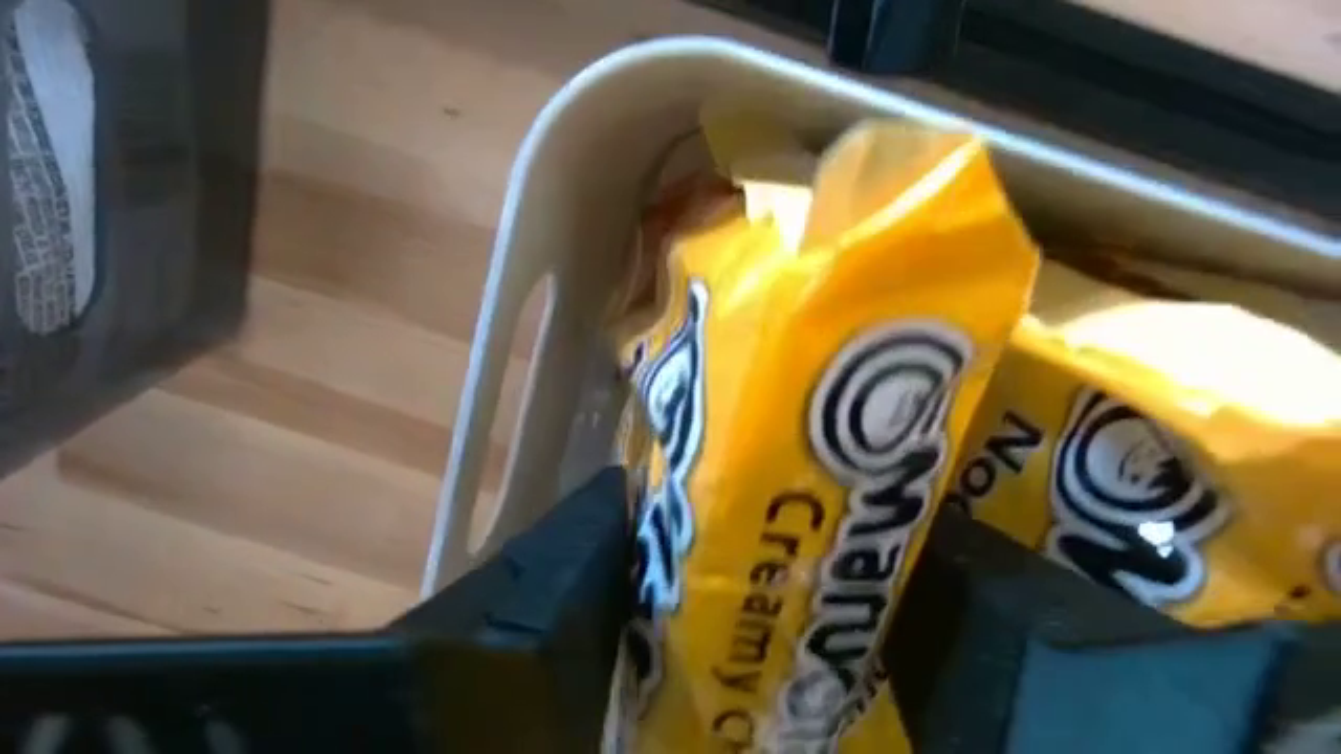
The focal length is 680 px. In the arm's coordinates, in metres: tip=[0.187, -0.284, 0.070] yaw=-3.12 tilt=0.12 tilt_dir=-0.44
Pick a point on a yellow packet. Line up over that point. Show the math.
Yellow packet: pixel (839, 526)
Going straight down, the gripper lands at: (749, 495)
Error right in the image ~ 0.008 m
Error up in the image ~ 0.017 m, after correcting for the viewing angle (in raw pixels, the point is below the landing spot)
Image right, in the arm's axes = (cos(yaw), sin(yaw)) = (cos(-3.12), sin(-3.12)) = (-1.000, -0.022)
Image up, in the arm's axes = (-sin(yaw), cos(yaw)) = (0.022, -1.000)
Move = error right * image right + error up * image up = 0.008 * (-1.000, -0.022) + 0.017 * (0.022, -1.000) = (-0.008, -0.017) m
New position = tip + move = (0.187, -0.284) + (-0.008, -0.017) = (0.179, -0.301) m
Length of the move = sqrt((-0.008)**2 + (-0.017)**2) = 0.019 m
Lined up before moving (within 0.02 m)? 0.019 < 0.02, so yes
